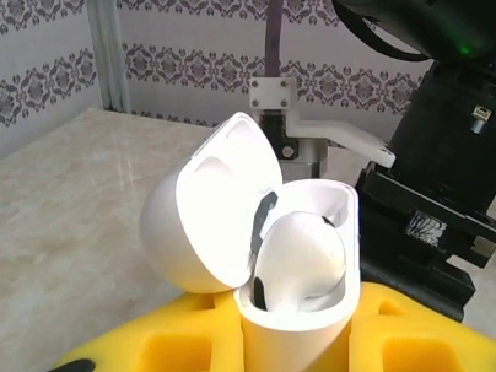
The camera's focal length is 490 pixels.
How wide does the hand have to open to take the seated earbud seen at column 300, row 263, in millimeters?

15 millimetres

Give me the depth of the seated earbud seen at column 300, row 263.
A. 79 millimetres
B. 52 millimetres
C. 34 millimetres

A

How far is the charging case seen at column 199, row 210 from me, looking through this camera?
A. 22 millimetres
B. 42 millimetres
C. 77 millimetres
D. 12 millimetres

C

